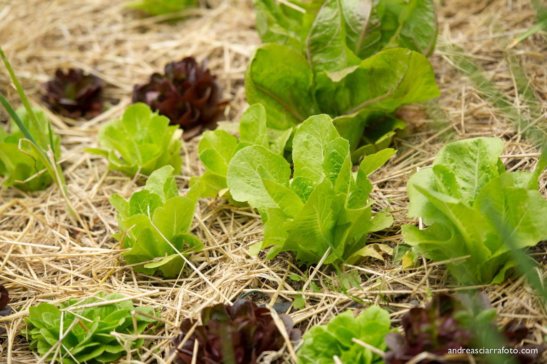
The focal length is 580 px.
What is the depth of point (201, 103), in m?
1.042
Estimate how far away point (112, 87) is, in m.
1.224
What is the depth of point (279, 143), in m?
0.862
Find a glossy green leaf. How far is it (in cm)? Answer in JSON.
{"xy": [281, 85], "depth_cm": 89.8}
